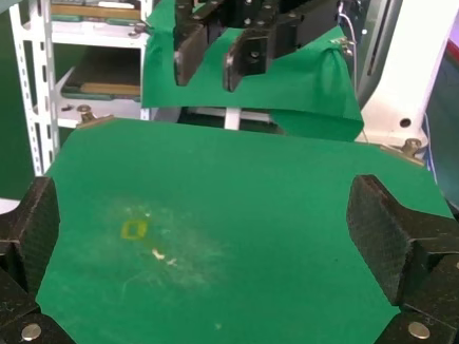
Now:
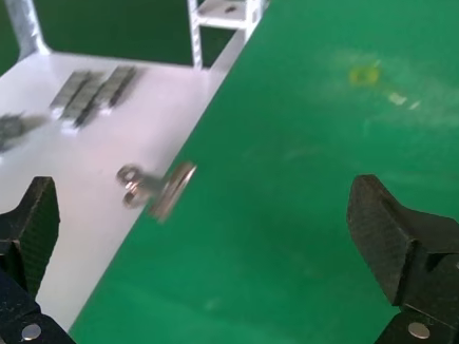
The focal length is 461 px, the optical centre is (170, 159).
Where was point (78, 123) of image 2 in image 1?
out of view
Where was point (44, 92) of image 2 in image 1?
out of view
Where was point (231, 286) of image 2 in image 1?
out of view
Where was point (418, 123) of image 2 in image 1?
[171, 283]
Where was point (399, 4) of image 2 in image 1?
[177, 148]
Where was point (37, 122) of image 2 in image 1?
out of view
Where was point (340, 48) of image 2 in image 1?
[119, 196]
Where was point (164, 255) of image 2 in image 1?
out of view
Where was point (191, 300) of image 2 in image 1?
out of view
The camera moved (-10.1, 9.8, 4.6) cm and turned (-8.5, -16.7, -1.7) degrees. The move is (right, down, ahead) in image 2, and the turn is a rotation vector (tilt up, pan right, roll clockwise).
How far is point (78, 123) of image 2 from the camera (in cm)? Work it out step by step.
Match in image 1: out of view, so can't triangulate
Estimated depth ~ 71.9 cm
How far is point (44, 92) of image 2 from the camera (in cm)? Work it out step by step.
Match in image 1: out of view, so can't triangulate
Estimated depth ~ 81.3 cm
